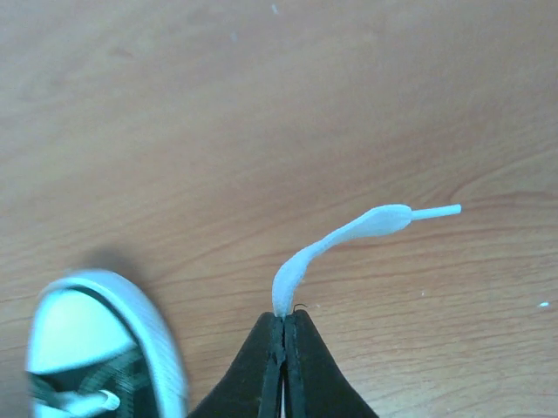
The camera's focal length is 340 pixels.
1. Where along the depth axis is the spot at pixel (406,190), counting from the camera? Report lengths in centimetres.
20.1 cm.
2. Could you estimate how far the spot at pixel (343,46) is from the camera? Report lengths in centimetres.
22.8 cm.
3. Give me the depth of the spot at pixel (466,208). Report lengths in centimetres.
19.0 cm.
